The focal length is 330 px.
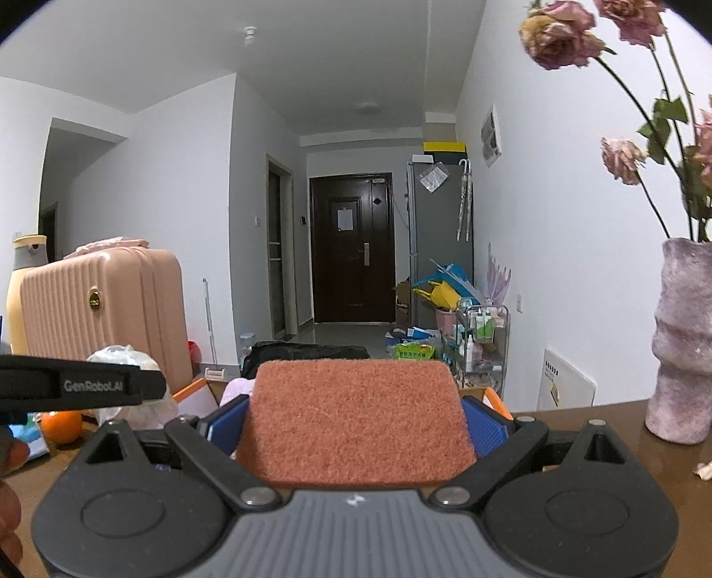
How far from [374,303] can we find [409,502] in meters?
4.659

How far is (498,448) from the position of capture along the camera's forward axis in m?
0.073

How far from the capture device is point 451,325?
229.0cm

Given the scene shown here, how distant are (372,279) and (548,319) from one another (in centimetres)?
353.3

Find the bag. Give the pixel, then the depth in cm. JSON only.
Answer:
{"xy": [129, 355], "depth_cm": 17.7}

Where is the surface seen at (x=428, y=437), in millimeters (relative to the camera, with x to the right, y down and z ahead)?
(27, 44, 117)

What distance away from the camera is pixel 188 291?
260.5 cm

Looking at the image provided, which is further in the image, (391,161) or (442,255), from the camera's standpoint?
(391,161)

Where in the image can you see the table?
(578, 427)

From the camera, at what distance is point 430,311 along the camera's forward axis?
2766mm

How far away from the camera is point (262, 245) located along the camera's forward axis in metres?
3.142

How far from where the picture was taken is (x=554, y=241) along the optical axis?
3.593 ft

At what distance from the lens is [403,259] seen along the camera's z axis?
4.518 meters

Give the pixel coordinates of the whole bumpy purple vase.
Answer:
(683, 342)

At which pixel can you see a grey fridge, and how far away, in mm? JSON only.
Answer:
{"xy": [438, 231], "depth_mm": 2689}

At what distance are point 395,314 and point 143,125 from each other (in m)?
3.967

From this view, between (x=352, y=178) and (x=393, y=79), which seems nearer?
(x=393, y=79)

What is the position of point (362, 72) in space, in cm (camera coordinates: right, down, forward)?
(4.4, -230.1, 243.2)

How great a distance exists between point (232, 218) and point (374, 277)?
2463mm

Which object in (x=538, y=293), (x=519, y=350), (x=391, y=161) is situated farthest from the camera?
(x=391, y=161)

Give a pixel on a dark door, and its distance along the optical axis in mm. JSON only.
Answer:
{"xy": [353, 248], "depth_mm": 4576}

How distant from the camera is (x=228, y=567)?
0.036 m
